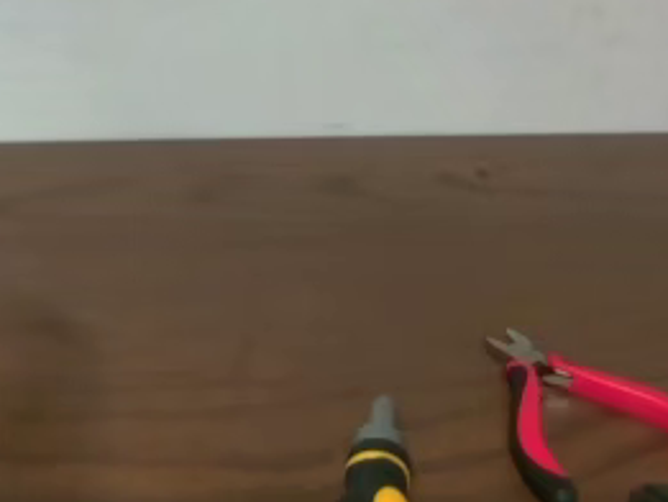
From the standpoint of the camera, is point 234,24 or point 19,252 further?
point 234,24

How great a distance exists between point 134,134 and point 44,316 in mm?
222

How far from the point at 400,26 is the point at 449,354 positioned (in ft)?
0.89

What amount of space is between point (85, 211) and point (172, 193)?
0.193 ft

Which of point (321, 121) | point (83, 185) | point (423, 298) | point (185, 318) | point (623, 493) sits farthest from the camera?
point (321, 121)

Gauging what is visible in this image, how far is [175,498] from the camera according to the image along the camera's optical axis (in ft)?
1.03

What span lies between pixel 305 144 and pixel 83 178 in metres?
0.16

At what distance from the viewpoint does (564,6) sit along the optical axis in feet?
1.95

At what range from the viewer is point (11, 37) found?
543 millimetres

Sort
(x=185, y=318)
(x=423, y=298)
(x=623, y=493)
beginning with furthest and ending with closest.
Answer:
(x=423, y=298) → (x=185, y=318) → (x=623, y=493)

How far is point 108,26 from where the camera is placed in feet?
1.80

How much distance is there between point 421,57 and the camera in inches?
23.58

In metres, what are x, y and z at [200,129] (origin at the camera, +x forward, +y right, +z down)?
(0.602, -0.099, -0.089)

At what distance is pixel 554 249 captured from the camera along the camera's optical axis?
1.641 ft

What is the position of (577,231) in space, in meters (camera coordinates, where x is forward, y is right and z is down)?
(0.520, 0.142, -0.011)

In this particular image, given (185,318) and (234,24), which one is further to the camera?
(234,24)

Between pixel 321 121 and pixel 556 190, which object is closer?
pixel 556 190

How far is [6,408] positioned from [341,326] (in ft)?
0.55

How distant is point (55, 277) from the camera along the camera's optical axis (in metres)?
0.44

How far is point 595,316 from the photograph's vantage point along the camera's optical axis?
0.44 metres

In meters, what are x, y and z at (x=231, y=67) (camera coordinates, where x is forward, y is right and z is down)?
(0.580, -0.073, -0.129)

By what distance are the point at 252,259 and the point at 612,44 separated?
31.9cm

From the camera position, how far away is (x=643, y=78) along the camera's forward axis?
2.075 ft
